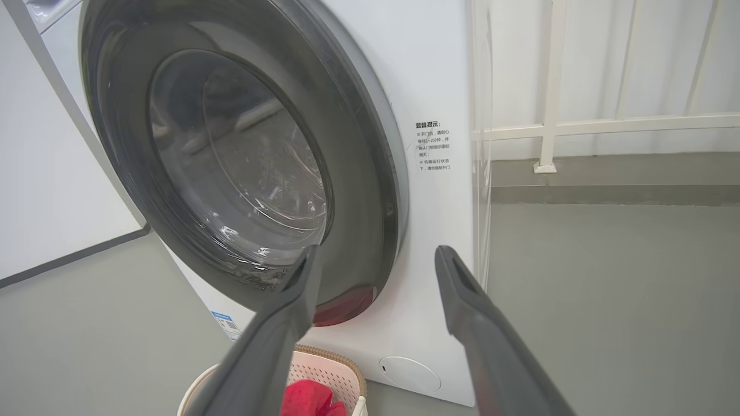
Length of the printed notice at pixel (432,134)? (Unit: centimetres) approx. 4 centimetres
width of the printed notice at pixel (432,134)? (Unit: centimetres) approx. 3 centimetres
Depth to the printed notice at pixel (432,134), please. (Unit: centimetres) approx. 25 centimetres
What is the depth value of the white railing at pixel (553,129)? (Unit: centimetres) approx. 88 centimetres
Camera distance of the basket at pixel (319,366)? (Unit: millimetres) approx. 463 millimetres
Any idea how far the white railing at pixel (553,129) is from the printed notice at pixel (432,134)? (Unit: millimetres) approx. 844 millimetres
